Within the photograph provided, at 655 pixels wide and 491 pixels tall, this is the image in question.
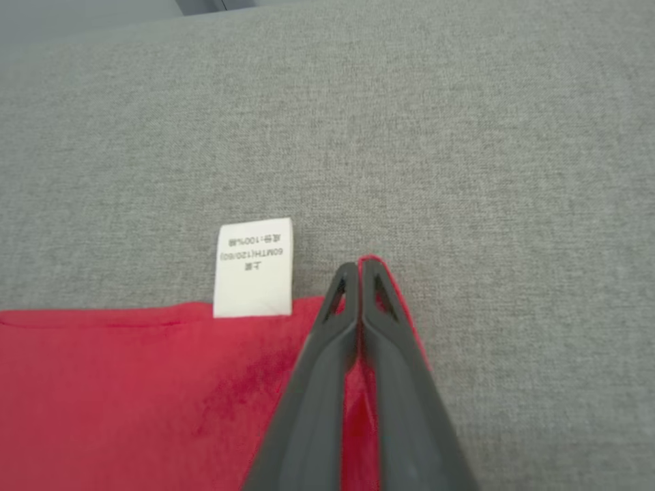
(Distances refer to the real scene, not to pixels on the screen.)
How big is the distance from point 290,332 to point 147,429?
55 millimetres

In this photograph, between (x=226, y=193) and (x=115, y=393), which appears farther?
(x=226, y=193)

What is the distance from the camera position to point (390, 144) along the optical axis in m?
0.142

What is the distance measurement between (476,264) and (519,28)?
0.129 metres

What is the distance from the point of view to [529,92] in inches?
5.61

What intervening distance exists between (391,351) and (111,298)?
0.117 meters

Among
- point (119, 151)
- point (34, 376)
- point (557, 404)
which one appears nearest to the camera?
point (557, 404)

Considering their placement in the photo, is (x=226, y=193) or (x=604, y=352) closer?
(x=604, y=352)

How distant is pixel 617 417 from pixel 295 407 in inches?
4.19

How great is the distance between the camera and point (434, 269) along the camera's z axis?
0.121m

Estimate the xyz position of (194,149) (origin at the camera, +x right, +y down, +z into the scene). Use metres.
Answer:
(-0.060, -0.043, 0.156)

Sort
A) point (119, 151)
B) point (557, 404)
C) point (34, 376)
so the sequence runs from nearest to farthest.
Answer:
point (557, 404) → point (34, 376) → point (119, 151)

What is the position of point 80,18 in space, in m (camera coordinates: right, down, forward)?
(-0.373, -0.344, 0.511)

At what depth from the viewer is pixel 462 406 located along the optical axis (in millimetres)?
105

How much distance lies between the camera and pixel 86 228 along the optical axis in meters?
0.149

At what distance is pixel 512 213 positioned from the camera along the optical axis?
12.4 cm

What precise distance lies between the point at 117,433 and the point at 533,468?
131 millimetres

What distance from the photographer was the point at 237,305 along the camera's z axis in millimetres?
114

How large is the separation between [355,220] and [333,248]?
0.56 inches

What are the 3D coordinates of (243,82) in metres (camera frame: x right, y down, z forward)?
(-0.041, -0.081, 0.168)

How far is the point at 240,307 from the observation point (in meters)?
0.114

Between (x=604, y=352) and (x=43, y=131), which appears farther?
(x=43, y=131)

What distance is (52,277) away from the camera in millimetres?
143
